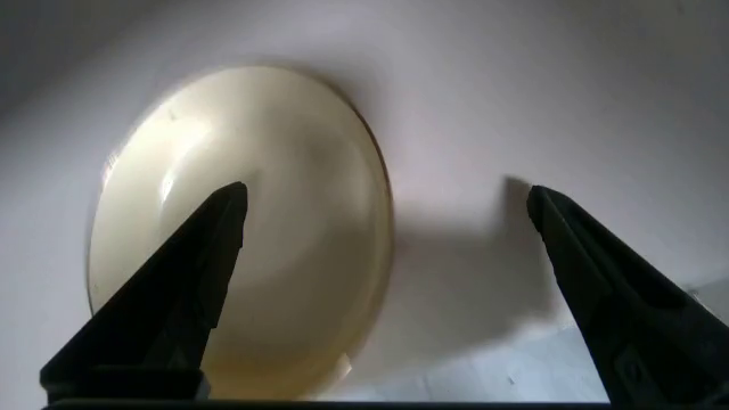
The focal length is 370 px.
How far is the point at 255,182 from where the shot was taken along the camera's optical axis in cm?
17.0

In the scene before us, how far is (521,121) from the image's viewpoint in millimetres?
143

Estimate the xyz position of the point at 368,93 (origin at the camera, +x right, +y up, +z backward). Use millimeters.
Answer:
(2, 49, -169)

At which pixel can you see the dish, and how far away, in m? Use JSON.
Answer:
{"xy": [262, 195], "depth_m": 0.168}

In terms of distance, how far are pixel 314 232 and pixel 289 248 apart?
0.043 ft

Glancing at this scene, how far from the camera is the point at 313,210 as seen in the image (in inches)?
6.48

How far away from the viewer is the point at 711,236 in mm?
118

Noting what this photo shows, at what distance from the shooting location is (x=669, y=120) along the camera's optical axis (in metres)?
0.12

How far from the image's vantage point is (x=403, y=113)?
16.1 centimetres

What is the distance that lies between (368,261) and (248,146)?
0.08 meters

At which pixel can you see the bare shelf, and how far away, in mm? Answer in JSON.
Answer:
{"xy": [514, 103], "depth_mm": 145}

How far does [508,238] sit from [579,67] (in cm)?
6.9

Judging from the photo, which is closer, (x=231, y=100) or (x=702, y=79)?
(x=702, y=79)

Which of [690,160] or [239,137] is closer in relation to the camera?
[690,160]

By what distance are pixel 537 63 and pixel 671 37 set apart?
4.3cm

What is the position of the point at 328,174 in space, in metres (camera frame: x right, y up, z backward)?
(-0.016, 0.013, -0.165)

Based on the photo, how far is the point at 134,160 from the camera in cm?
17.9

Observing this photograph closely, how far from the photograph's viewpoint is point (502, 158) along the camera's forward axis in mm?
143
